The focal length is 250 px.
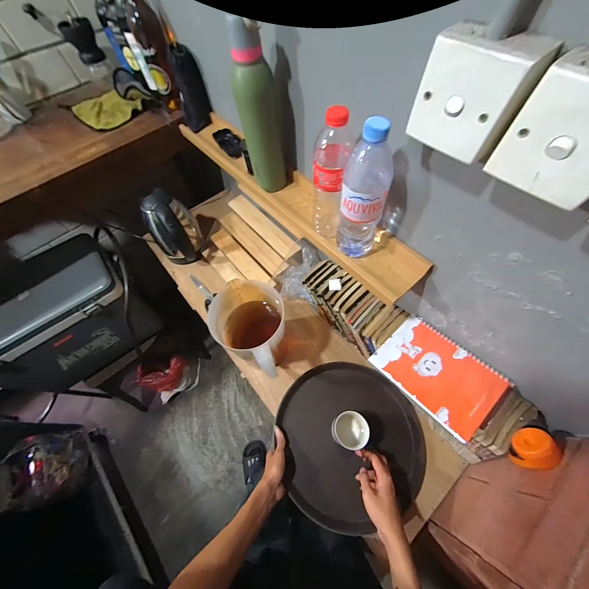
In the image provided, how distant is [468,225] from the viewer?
0.345 meters

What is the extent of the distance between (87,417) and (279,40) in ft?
5.517

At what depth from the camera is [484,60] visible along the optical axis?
0.205m

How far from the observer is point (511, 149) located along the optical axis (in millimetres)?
225

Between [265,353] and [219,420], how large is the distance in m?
0.988

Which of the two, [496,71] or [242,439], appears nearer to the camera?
[496,71]

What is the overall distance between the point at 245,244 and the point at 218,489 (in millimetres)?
1106

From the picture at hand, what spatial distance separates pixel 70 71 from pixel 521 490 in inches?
58.83

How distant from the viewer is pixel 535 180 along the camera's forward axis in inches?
8.85

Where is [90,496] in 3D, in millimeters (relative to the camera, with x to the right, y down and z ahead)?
(-798, 794, 981)

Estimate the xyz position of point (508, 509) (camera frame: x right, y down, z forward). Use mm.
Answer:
(335, 336, 391)

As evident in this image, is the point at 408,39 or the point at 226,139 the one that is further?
the point at 226,139

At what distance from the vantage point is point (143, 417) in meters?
1.251

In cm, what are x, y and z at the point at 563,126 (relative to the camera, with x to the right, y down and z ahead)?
(20.8, -13.0, 19.3)

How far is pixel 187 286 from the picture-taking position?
81.3 centimetres

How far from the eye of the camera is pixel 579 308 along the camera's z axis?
30.3cm

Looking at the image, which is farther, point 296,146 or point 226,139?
point 226,139

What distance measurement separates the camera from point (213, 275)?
2.650 feet

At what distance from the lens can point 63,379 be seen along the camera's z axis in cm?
93.4

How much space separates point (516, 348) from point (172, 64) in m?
0.927

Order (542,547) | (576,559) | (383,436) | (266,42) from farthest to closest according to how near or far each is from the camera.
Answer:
(383,436) > (266,42) > (542,547) > (576,559)

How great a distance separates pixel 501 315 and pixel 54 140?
1.174 m

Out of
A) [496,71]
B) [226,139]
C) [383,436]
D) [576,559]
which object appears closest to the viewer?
[496,71]
